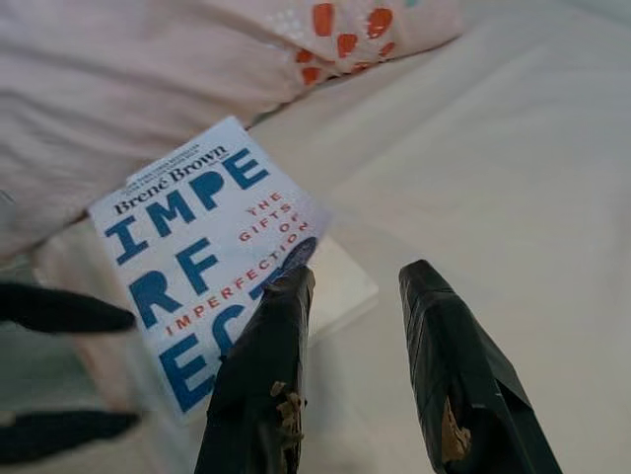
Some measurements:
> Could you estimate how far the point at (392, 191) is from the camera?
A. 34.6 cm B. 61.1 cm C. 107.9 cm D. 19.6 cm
A
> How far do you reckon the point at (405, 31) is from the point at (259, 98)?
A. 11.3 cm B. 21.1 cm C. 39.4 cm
B
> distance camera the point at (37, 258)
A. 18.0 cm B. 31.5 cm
B
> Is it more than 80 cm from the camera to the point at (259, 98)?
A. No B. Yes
A
